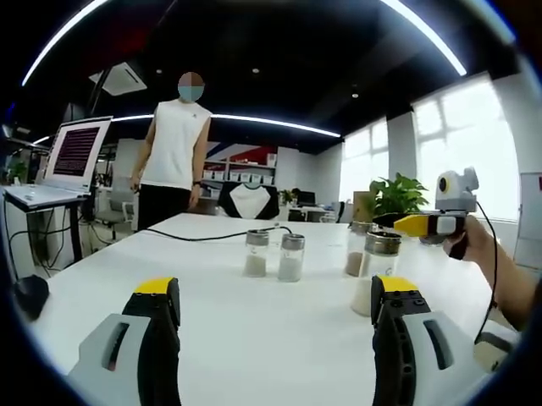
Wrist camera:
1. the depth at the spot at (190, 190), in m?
Close to 1.12 metres.
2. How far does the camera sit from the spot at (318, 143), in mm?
Roughly 5151 millimetres from the viewpoint.
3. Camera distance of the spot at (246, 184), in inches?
It's about 56 inches away.
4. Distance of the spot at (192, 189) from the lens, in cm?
I'd say 114 centimetres.
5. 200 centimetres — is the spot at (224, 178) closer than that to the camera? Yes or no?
No.
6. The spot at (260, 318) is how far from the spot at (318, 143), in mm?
Best guess: 5464 millimetres.
